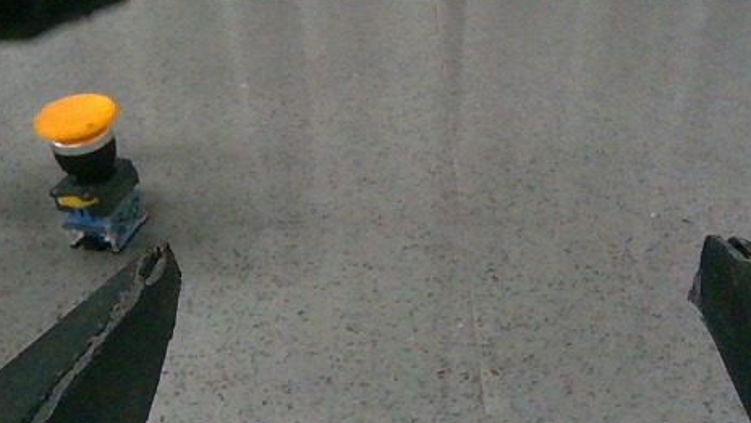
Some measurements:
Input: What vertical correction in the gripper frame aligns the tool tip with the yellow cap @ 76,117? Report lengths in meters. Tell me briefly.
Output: You'd move 0.086 m down.
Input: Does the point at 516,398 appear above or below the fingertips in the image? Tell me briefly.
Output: The point at 516,398 appears below the fingertips in the image.
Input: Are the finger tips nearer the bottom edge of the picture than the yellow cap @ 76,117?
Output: Yes.
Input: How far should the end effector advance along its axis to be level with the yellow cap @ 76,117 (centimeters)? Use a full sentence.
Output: The remaining forward travel before the fingers are even with the yellow cap @ 76,117 is 19.2 cm.
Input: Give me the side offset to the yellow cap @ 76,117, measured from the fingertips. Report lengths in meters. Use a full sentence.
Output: For the fingers to line up with the yellow cap @ 76,117, the hand should shift 0.149 m left.
